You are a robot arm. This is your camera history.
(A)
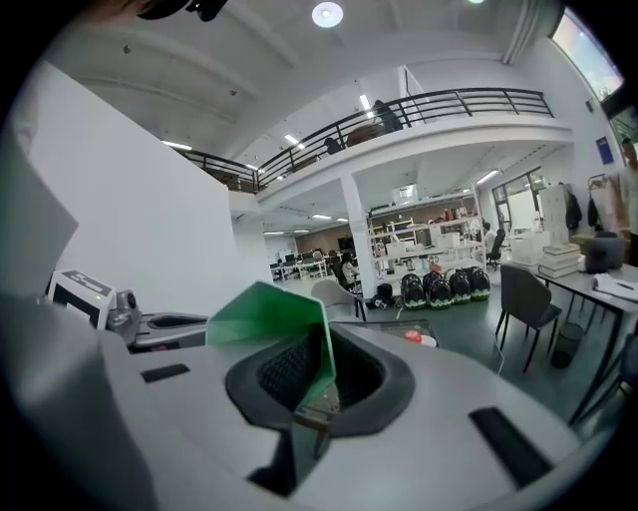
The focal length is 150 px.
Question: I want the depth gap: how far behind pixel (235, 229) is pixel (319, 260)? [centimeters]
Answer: 255

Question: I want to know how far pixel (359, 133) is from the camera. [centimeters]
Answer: 261

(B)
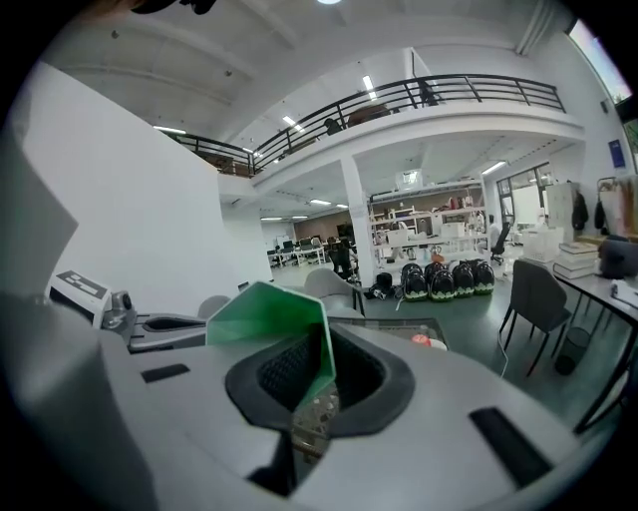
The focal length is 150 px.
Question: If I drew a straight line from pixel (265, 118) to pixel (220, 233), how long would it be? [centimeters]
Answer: 570

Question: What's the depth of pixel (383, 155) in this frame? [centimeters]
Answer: 277

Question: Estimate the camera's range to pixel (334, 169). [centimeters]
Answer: 292

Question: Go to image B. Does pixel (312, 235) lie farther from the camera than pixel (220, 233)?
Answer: Yes

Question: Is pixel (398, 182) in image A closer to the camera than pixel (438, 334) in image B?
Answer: No

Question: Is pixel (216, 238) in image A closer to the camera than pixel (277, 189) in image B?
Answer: Yes

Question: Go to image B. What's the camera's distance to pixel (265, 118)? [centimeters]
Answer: 430

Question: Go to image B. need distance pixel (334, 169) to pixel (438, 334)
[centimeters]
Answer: 319

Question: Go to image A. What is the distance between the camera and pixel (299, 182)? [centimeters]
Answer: 307

